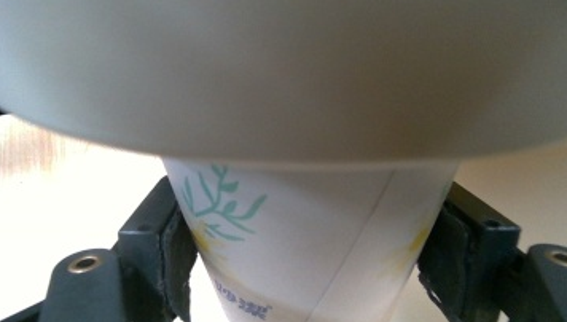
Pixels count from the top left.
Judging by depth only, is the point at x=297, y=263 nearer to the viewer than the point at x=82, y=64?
Nope
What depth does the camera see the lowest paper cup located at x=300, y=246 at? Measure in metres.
0.061
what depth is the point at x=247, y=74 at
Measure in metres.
0.040
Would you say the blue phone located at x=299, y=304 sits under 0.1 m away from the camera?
Not found
